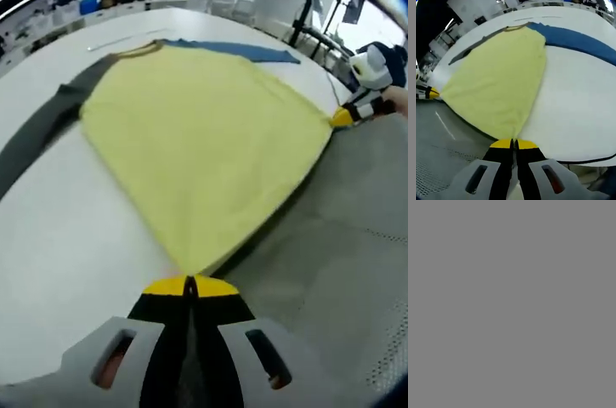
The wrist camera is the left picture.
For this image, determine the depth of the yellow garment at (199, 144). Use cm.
About 19.0 cm.
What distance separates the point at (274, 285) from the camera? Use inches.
About 6.0 in.
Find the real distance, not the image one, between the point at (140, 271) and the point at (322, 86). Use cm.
About 60.1 cm.
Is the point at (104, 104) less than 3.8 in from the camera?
No.
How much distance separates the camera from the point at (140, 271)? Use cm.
About 13.7 cm.
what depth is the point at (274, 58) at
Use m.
About 0.351 m.
